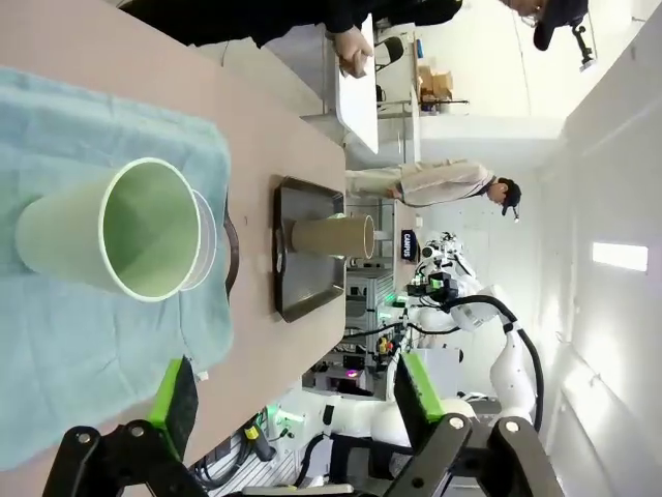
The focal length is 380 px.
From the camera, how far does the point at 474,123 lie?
12.368 ft

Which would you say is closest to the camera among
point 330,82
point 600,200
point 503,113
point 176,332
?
point 176,332

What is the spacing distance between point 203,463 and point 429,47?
472.8 cm

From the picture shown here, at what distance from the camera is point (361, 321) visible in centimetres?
253.3

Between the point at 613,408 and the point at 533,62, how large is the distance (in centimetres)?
369.9

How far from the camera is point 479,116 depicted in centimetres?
373.5

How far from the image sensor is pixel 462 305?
1.067 m

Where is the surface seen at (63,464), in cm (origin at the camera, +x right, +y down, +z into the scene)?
(-6.8, 5.4, 7.1)

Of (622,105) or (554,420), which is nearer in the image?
(622,105)

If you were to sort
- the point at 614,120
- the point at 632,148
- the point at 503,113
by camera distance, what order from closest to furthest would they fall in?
1. the point at 632,148
2. the point at 614,120
3. the point at 503,113

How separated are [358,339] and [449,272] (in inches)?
60.42

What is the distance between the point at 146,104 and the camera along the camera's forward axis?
0.391 meters

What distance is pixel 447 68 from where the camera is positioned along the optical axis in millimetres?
3929

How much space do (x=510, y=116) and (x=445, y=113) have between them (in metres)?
0.756

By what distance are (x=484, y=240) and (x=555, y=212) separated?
3.436 feet

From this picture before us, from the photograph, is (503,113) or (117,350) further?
(503,113)

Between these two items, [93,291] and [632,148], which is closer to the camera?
[93,291]

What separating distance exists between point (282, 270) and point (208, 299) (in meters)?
0.219

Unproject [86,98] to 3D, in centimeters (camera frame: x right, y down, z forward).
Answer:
(-24.2, -16.1, 30.7)

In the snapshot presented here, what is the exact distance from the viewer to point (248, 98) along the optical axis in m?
0.607

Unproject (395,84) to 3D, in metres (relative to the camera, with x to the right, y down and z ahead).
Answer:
(0.841, -1.991, 3.984)

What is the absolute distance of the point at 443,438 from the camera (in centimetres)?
9.0

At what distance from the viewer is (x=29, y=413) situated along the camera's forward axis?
23.5cm
